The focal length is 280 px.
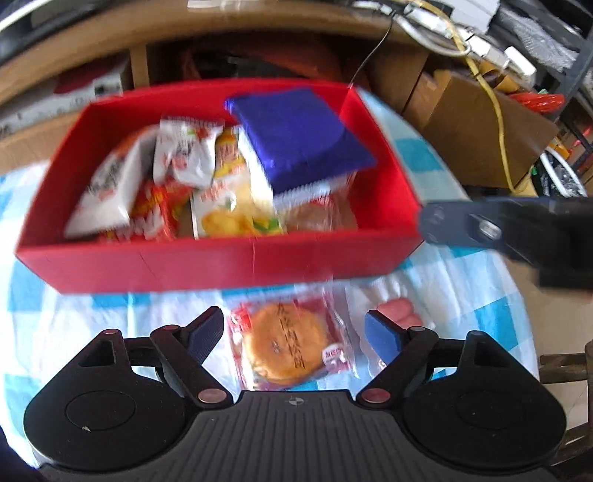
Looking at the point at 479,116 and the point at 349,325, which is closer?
the point at 349,325

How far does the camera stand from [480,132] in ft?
1.25

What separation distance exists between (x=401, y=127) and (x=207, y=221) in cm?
27.5

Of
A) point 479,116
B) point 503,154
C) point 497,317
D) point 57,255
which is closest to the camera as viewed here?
point 57,255

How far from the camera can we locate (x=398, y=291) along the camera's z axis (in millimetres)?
216

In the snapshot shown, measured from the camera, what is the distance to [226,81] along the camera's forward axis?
0.23 m

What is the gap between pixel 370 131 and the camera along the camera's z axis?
22.5 centimetres

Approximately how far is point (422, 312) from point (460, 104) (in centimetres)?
33.4

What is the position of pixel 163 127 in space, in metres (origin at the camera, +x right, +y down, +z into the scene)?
(-0.129, -0.120, 0.231)

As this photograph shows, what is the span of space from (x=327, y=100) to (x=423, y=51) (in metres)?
0.25

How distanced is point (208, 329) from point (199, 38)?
0.37m

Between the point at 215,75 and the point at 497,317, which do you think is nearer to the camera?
the point at 497,317

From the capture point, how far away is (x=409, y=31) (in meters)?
0.26

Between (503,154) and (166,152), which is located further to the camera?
(503,154)

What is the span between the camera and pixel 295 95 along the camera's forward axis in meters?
0.19

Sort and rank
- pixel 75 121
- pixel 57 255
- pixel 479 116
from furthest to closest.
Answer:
1. pixel 479 116
2. pixel 75 121
3. pixel 57 255

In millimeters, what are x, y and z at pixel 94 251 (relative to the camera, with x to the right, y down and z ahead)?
(-111, 0, 125)

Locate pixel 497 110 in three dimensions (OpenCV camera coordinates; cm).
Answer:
(33.3, -23.0, 32.3)

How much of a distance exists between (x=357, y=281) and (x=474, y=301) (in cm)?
12.9

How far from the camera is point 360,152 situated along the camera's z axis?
178mm

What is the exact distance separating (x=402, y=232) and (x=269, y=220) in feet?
0.35

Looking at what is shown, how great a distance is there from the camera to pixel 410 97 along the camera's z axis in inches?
16.51

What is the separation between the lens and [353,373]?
183mm
